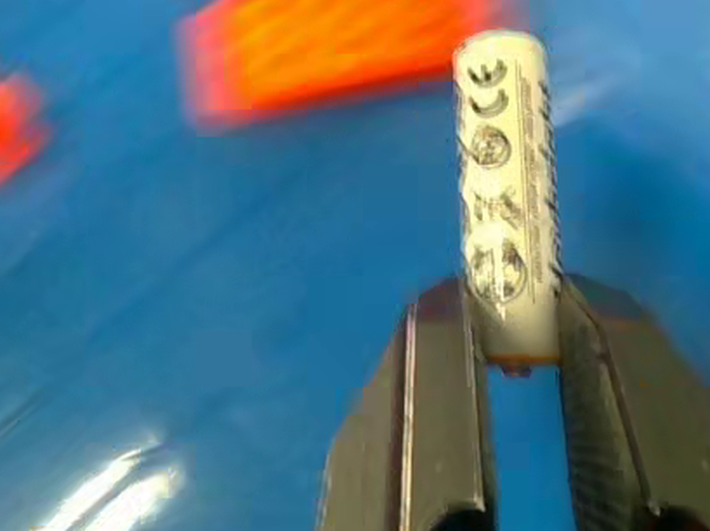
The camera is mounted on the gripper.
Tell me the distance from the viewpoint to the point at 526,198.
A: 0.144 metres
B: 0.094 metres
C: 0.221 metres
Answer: B
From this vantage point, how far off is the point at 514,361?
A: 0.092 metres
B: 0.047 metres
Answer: A
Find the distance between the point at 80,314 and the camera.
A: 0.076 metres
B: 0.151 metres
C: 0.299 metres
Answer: B
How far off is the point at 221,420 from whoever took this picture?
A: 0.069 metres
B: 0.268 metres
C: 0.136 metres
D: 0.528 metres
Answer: C
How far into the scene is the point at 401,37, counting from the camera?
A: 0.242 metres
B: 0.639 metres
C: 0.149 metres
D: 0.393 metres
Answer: C
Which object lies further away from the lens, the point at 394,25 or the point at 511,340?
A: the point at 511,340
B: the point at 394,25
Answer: B
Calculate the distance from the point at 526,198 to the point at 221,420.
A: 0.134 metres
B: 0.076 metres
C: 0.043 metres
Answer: B
